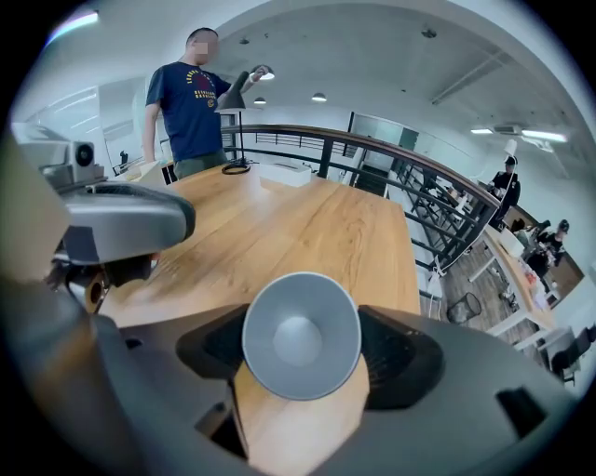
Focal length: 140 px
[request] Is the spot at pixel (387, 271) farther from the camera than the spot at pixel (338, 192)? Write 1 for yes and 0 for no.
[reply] 0
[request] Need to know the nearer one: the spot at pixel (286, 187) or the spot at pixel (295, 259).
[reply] spot at pixel (295, 259)
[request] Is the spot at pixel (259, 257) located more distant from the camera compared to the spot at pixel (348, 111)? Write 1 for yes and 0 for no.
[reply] 0
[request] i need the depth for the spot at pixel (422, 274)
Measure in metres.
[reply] 1.138
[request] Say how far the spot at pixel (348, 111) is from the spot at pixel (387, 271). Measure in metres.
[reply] 6.684
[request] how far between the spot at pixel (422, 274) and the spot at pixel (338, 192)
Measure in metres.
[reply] 1.331
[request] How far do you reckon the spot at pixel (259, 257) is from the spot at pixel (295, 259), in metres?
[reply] 0.071
